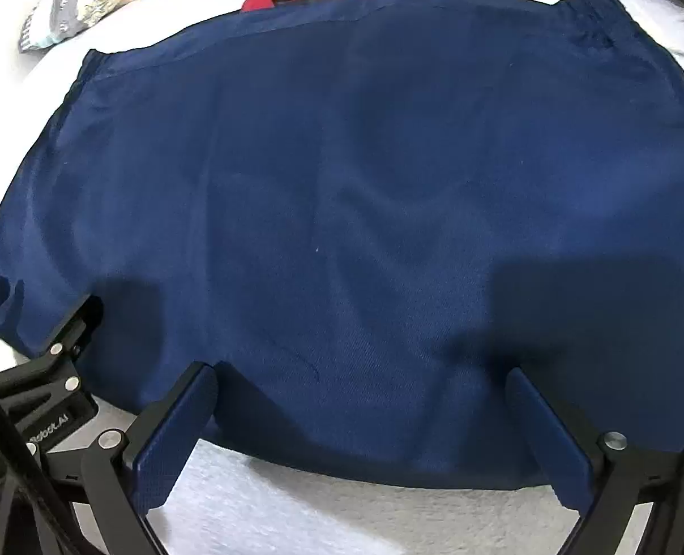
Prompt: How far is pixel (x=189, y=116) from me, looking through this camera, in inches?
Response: About 6.8 in.

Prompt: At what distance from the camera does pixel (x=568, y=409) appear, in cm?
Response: About 7.2 cm.

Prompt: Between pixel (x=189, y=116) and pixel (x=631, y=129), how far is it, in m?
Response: About 0.239 m.

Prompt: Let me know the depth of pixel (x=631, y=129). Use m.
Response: About 0.114 m.

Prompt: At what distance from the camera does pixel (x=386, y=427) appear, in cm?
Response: About 11.1 cm.

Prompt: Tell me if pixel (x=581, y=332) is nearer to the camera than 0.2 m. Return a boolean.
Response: True

